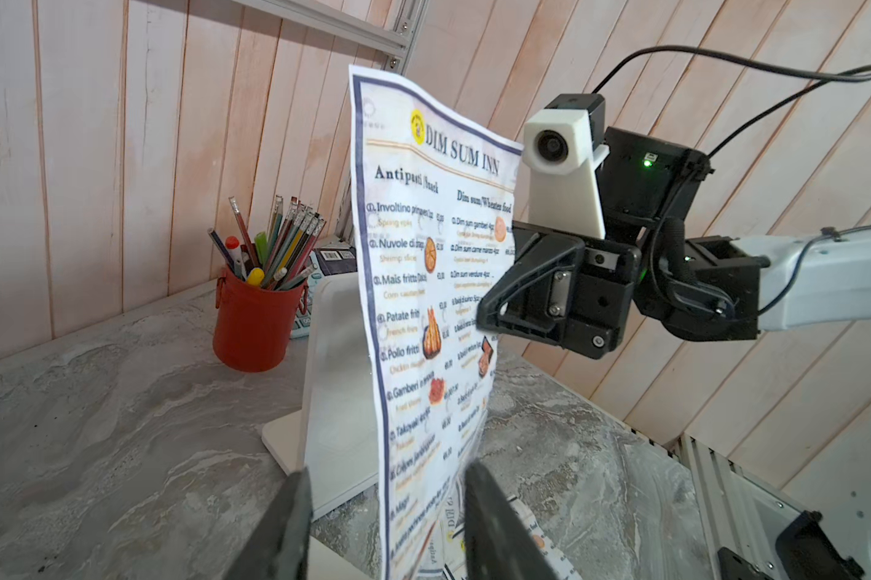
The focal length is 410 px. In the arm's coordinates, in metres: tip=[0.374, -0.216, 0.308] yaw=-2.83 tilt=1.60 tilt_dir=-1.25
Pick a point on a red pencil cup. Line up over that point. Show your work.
Red pencil cup: at (251, 327)
Where the gripper would land: below the picture
Error right in the picture ≈ -0.095 m
Error up in the picture ≈ 0.323 m
Picture right, in the arm's axes = (cos(yaw), sin(yaw)) = (cos(-2.83), sin(-2.83)) = (-0.952, -0.307)
Picture up, in the arm's axes = (-sin(yaw), cos(yaw)) = (0.307, -0.952)
Move = error right · picture right + error up · picture up = -0.095 · (-0.952, -0.307) + 0.323 · (0.307, -0.952) = (0.190, -0.278) m
Goal = tip + move = (0.374, -0.216) + (0.190, -0.278) = (0.564, -0.494) m
Length of the move = √(0.190² + (-0.278)²) = 0.337 m
Lined up already (within 0.02 m)? 0.337 ≥ 0.02, so no
